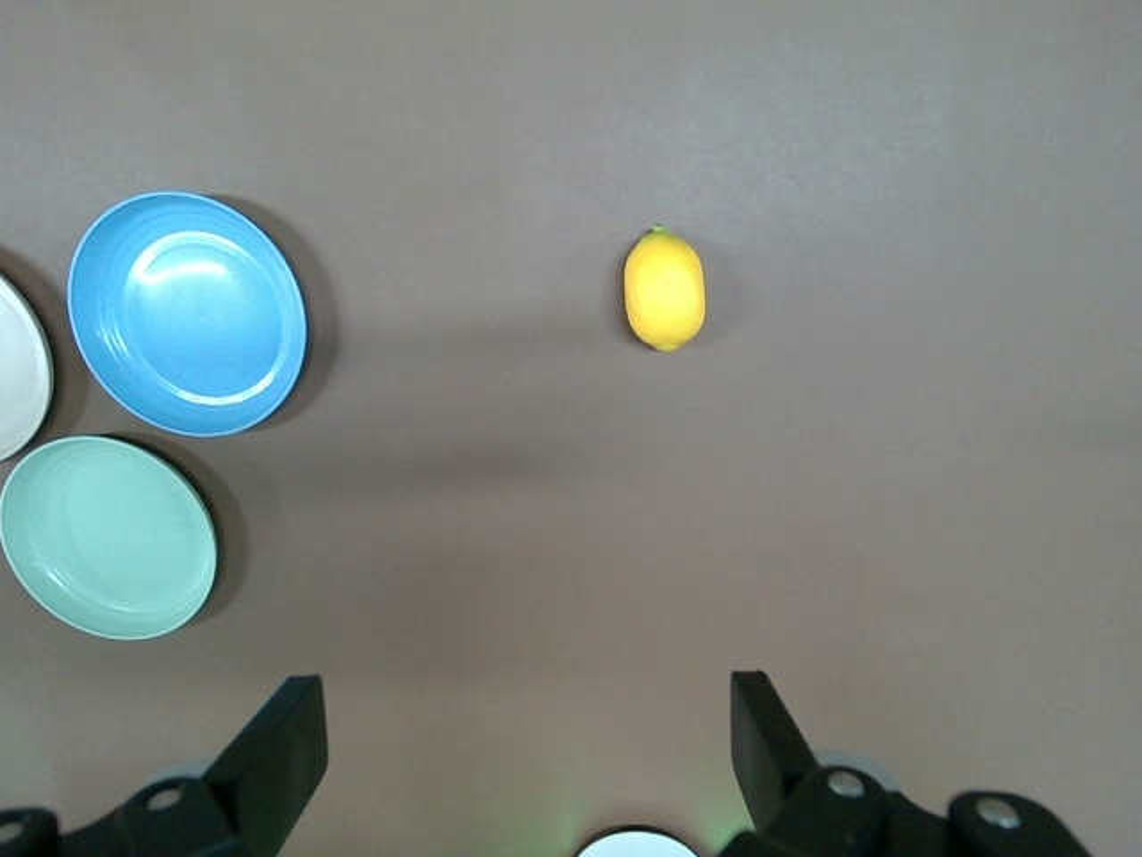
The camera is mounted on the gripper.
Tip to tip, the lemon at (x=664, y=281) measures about 9 cm.
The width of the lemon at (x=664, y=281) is 6 cm.
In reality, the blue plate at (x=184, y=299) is 20 cm wide.
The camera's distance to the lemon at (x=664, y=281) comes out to 49 cm.
